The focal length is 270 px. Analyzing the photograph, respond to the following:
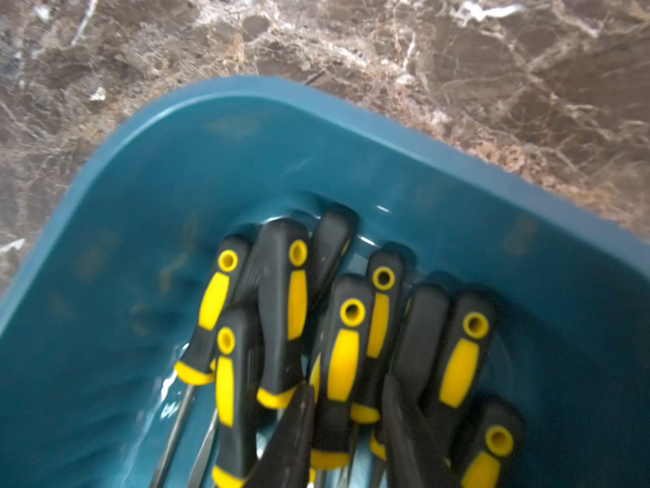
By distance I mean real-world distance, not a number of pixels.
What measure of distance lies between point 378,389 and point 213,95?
103 millimetres

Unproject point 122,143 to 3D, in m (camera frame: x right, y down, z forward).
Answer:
(-0.056, -0.026, 0.079)

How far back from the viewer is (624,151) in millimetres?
107

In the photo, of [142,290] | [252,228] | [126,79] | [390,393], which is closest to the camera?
[390,393]

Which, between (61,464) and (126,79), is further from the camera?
(126,79)

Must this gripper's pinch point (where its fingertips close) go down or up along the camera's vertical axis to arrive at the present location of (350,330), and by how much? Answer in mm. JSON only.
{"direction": "up", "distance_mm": 24}

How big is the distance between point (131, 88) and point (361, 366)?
0.635 ft

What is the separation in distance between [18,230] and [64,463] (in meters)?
0.133

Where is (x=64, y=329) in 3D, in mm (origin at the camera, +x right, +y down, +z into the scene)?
(-79, 24, 88)

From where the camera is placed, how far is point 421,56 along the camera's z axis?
0.434 ft

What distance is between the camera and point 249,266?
0.115 metres

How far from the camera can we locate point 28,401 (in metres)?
0.087

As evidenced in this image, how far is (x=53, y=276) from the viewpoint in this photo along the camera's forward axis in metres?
0.080

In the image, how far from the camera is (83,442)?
110 mm

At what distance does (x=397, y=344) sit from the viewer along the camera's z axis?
99mm

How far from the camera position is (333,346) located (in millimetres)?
91

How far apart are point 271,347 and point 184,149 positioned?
67mm

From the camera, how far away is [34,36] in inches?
7.62

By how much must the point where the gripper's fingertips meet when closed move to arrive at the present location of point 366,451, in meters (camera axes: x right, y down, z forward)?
(0.006, 0.025, 0.012)

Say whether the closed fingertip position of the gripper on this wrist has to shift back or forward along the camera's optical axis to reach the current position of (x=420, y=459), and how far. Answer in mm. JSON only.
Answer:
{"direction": "back", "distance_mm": 31}

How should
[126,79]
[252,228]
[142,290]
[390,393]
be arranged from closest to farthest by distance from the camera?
1. [390,393]
2. [142,290]
3. [252,228]
4. [126,79]

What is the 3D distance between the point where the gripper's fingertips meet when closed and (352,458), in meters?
0.030

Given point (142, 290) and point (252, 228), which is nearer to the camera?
point (142, 290)

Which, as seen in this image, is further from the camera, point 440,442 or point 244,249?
point 244,249

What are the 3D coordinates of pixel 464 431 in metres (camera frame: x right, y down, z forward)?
(0.050, 0.062, 0.094)

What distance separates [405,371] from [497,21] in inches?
6.12

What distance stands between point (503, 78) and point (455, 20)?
37mm
